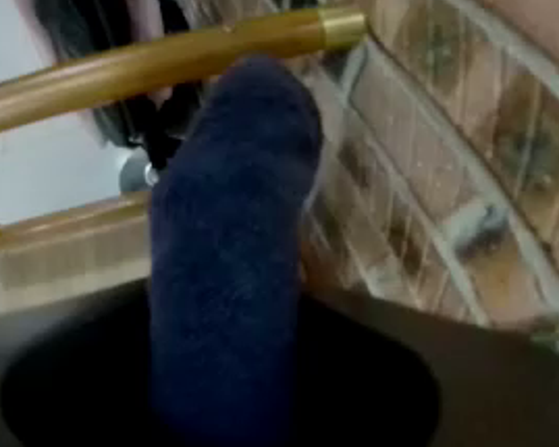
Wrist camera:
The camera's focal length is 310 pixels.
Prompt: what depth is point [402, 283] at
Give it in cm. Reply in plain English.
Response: About 26.2 centimeters from the camera.

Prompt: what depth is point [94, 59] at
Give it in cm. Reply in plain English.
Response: About 12.5 centimeters from the camera.

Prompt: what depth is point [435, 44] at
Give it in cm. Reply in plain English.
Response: About 14.0 centimeters from the camera.

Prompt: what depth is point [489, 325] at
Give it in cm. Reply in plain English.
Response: About 18.3 centimeters from the camera.

